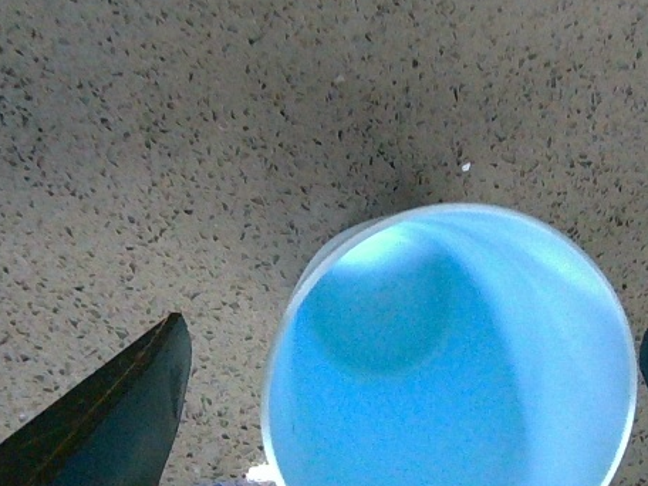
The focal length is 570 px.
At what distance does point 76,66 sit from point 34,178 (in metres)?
0.04

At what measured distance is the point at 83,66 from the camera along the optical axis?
178mm

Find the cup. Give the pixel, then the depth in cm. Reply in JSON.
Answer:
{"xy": [454, 374], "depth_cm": 17.5}

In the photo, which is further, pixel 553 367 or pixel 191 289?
pixel 191 289

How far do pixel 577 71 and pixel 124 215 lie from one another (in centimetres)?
16.1

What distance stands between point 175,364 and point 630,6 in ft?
0.64

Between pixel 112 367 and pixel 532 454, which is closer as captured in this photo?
pixel 112 367

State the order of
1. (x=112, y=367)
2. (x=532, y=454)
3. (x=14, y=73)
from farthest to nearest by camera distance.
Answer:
(x=14, y=73), (x=532, y=454), (x=112, y=367)

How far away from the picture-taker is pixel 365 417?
0.555 ft

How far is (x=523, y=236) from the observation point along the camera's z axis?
0.366 feet

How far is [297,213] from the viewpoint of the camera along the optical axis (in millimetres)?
188

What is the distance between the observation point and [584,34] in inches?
7.52

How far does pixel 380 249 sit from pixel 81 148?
3.93 inches

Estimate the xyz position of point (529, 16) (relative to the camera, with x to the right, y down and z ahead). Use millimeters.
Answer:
(71, -79, 189)

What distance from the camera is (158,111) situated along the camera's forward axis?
18.2 centimetres

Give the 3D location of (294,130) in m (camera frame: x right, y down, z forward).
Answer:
(-0.009, -0.037, 0.186)

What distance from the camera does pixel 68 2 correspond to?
176 millimetres

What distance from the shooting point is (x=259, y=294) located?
0.19 m
